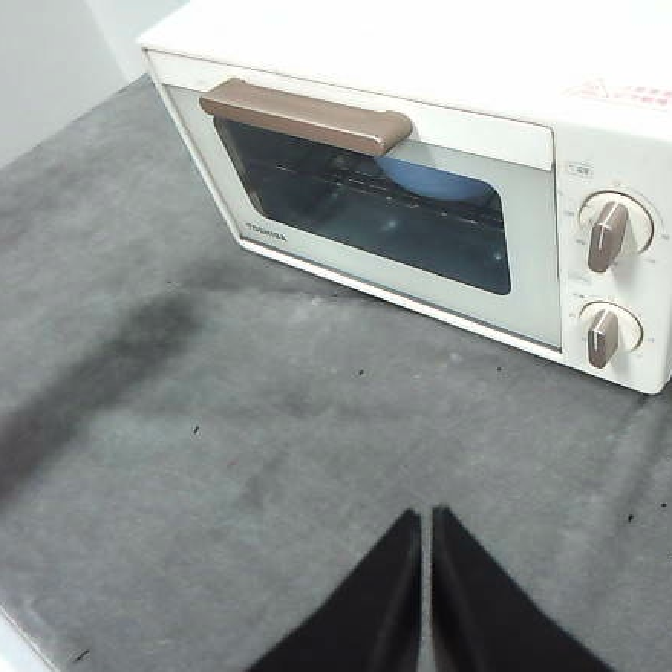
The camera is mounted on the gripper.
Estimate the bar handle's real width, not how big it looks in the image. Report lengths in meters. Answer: 0.023
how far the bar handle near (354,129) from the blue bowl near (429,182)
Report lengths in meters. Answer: 0.057
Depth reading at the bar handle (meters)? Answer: 0.361
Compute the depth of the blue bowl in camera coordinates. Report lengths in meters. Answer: 0.399
